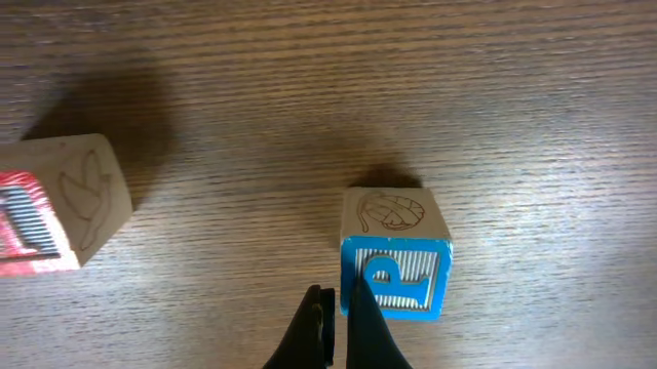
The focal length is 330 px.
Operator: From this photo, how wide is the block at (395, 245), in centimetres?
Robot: 3.1
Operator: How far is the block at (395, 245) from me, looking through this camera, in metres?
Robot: 0.093
